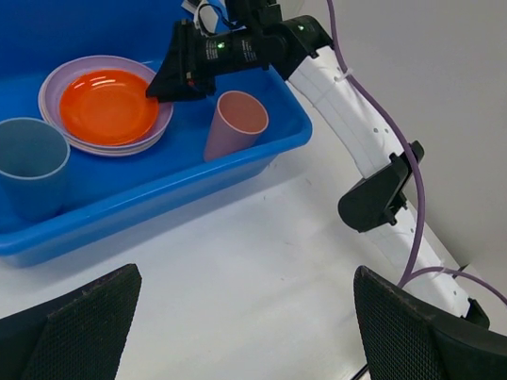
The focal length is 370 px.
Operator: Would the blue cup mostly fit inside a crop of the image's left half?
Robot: Yes.
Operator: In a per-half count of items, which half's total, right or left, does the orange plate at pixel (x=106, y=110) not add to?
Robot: Right.
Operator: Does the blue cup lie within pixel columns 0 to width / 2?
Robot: Yes.
